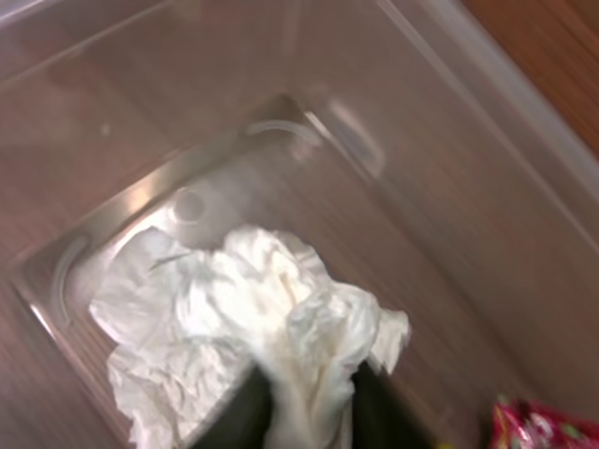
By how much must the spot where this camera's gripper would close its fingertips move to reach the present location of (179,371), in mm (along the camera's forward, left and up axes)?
(48, 45, -17)

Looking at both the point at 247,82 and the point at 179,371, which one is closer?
the point at 179,371

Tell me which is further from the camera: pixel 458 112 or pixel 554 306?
pixel 458 112

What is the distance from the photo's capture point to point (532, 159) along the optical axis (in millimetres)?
231

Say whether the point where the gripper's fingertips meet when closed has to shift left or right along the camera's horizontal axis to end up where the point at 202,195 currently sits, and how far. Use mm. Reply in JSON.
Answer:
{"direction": "left", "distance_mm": 50}

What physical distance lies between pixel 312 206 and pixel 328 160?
0.089 ft

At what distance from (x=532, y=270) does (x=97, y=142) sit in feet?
0.77

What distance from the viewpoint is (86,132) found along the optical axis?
0.20 meters

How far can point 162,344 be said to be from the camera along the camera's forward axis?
145 mm

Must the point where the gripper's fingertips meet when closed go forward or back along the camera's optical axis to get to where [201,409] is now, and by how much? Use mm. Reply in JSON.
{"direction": "forward", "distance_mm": 42}

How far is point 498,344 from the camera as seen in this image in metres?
0.20

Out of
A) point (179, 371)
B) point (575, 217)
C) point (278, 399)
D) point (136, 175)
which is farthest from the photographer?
point (575, 217)

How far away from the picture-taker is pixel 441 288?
0.20 m

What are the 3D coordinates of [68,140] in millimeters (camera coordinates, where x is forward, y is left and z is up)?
(197, 110, 40)

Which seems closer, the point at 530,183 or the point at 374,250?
the point at 374,250

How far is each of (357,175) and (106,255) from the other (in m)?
0.13

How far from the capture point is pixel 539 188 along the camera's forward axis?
8.96 inches

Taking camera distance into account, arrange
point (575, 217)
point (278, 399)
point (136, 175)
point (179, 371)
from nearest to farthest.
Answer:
point (278, 399)
point (179, 371)
point (136, 175)
point (575, 217)

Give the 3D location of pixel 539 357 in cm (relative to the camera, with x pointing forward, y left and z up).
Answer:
(20.3, -12.5, -6.9)

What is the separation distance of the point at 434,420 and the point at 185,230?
0.15 meters

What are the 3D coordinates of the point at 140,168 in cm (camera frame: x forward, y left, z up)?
(19.9, 7.6, 2.7)

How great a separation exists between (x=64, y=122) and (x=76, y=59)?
0.04m

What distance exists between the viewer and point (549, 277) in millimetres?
214

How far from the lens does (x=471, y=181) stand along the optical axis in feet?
0.72

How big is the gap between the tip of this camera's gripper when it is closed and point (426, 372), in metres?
0.12

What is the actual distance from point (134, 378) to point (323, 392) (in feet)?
0.30

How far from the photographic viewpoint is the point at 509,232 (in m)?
0.22
